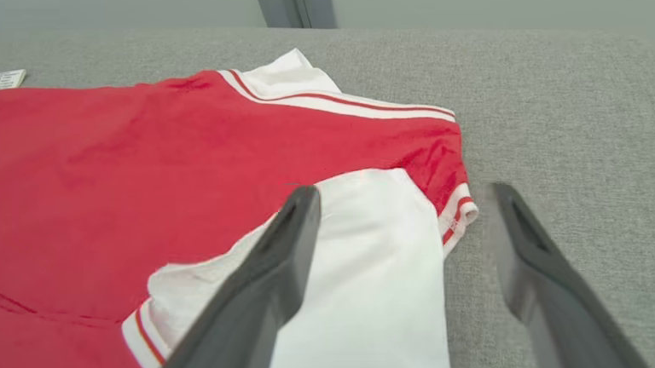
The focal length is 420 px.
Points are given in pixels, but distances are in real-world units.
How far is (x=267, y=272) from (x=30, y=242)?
23.5cm

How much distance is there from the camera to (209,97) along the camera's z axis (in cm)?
26.9

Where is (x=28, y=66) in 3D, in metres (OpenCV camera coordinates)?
(-0.240, -0.096, 0.366)

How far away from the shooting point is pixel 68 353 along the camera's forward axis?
216 millimetres

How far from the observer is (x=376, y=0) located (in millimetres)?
606

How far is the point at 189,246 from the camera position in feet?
0.783

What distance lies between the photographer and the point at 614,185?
0.711 ft

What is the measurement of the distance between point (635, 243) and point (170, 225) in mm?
248

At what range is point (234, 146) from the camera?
0.865 feet

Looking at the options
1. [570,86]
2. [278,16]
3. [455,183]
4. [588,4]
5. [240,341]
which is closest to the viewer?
[240,341]

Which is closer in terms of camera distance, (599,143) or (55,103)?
(599,143)

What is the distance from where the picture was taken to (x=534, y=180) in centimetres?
22.6

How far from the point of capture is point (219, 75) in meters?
0.278

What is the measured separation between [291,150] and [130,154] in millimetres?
106

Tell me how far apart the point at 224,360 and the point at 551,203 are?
0.203 m

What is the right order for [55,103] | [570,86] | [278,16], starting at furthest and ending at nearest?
[278,16] → [55,103] → [570,86]

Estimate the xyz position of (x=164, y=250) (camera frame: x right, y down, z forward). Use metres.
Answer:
(-0.086, 0.035, 0.240)

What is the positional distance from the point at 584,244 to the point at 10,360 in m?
0.285

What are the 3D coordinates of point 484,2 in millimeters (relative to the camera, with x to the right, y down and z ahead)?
(223, -259, 564)

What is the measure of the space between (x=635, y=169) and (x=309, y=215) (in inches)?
8.61

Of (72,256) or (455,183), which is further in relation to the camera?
(72,256)

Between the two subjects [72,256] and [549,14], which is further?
[549,14]

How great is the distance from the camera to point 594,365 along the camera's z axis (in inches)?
2.36
